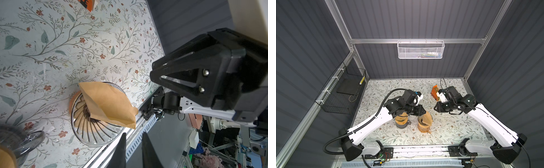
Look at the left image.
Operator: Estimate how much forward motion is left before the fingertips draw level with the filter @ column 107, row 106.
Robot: 6.1 centimetres
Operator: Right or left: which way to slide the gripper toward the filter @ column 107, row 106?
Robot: left
